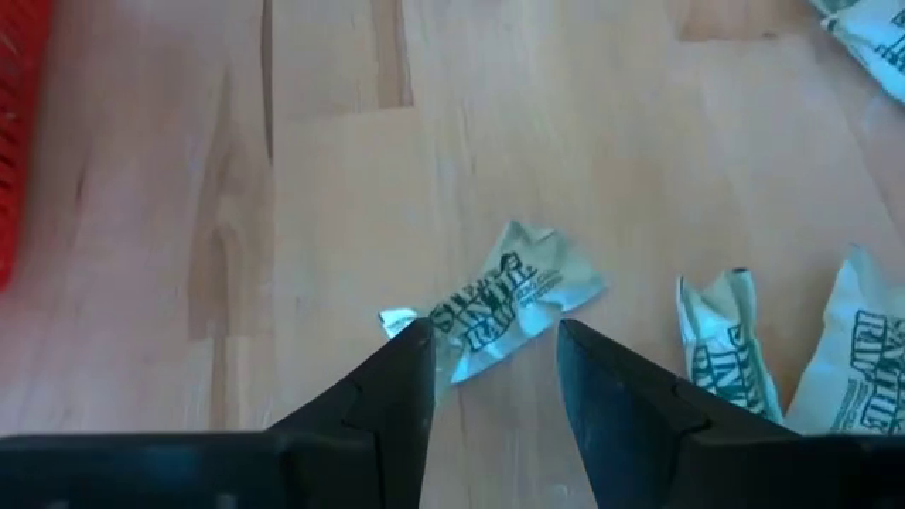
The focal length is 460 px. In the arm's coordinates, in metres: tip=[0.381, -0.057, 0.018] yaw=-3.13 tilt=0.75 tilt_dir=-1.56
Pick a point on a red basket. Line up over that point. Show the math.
Red basket: at (30, 27)
Where the gripper would land: (497, 343)
Offset right in the image: about -0.140 m
Offset up in the image: about 0.094 m
Image right, in the arm's axes = (cos(yaw), sin(yaw)) = (cos(-3.13), sin(-3.13)) = (-1.000, -0.012)
Image up, in the arm's axes = (-sin(yaw), cos(yaw)) = (0.012, -1.000)
Move = offset right * image right + offset up * image up = -0.140 * (-1.000, -0.012) + 0.094 * (0.012, -1.000) = (0.141, -0.092) m
New position = tip + move = (0.381, -0.057) + (0.141, -0.092) = (0.522, -0.149) m
Distance to move = sqrt(0.141^2 + (-0.092)^2) = 0.168 m
Already lined up (within 0.02 m)? 0.168 >= 0.02, so no
